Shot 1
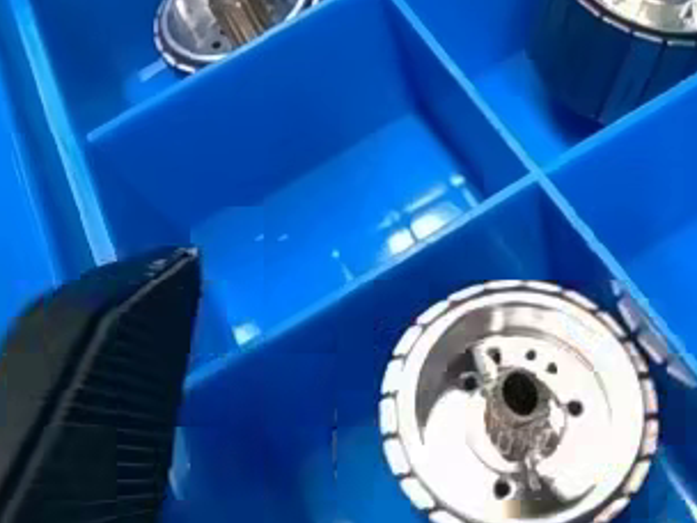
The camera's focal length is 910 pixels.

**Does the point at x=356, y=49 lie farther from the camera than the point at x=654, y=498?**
Yes.

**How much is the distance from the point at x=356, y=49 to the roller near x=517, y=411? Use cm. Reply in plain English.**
The roller near x=517, y=411 lies at a distance from the point at x=356, y=49 of about 7.2 cm.

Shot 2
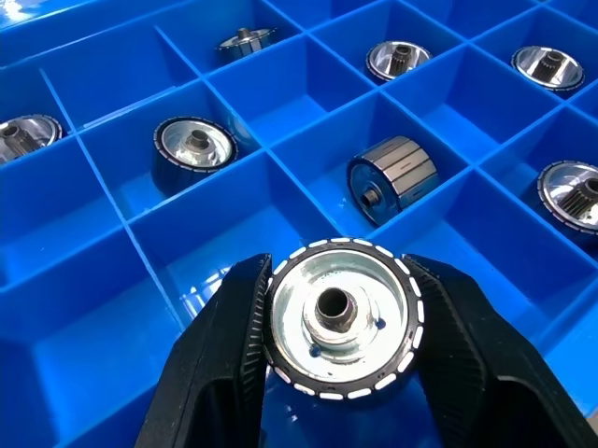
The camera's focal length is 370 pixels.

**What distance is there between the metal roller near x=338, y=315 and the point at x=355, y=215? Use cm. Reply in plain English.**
Straight-line distance, the metal roller near x=338, y=315 to the point at x=355, y=215: 8.3 cm.

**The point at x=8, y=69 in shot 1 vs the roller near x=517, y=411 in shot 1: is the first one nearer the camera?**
No.

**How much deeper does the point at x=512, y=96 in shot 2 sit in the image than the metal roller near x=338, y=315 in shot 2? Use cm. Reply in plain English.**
The camera's distance to the point at x=512, y=96 in shot 2 is greater than its distance to the metal roller near x=338, y=315 in shot 2 by 8.2 cm.

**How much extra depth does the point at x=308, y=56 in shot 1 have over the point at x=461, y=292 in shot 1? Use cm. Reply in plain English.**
The depth of the point at x=308, y=56 in shot 1 minus the depth of the point at x=461, y=292 in shot 1 comes out to 2.5 cm.

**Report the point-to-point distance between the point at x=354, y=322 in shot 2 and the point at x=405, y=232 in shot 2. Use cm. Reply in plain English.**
Measured point to point, the point at x=354, y=322 in shot 2 and the point at x=405, y=232 in shot 2 are 6.3 cm apart.

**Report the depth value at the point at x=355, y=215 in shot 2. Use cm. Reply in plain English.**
Relative to the camera, the point at x=355, y=215 in shot 2 sits at a depth of 15.6 cm.

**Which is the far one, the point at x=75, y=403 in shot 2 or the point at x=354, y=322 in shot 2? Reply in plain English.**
When the point at x=75, y=403 in shot 2 and the point at x=354, y=322 in shot 2 are compared by camera distance, the farther is the point at x=75, y=403 in shot 2.

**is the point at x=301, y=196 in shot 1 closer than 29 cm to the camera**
Yes.

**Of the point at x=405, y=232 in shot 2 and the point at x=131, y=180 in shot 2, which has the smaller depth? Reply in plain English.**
Of the point at x=131, y=180 in shot 2 and the point at x=405, y=232 in shot 2, the one nearer the lens is the point at x=405, y=232 in shot 2.

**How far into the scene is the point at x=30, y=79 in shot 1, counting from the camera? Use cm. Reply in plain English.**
From the look of it, the point at x=30, y=79 in shot 1 is 15.1 cm from the camera.

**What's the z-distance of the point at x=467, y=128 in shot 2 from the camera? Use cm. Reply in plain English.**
From the lens, the point at x=467, y=128 in shot 2 is about 18.3 cm away.

